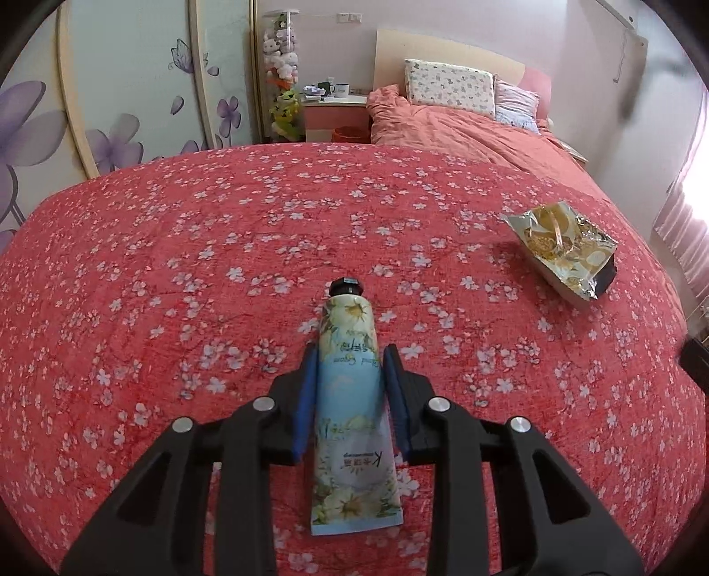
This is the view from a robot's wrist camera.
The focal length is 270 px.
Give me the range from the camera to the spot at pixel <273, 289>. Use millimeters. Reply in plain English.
Approximately 151 millimeters.
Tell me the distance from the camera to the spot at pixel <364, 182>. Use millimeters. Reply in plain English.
231 millimeters, roughly.
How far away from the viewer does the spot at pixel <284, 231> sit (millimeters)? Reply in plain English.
I'd say 182 millimeters.
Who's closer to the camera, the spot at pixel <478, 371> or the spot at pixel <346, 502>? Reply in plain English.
The spot at pixel <346, 502> is closest.
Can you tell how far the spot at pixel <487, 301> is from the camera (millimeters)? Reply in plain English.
154 millimeters or so.
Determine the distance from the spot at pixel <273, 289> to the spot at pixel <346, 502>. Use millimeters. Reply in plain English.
The distance is about 116 millimeters.
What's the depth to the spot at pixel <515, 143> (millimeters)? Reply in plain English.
It's 1173 millimeters away.
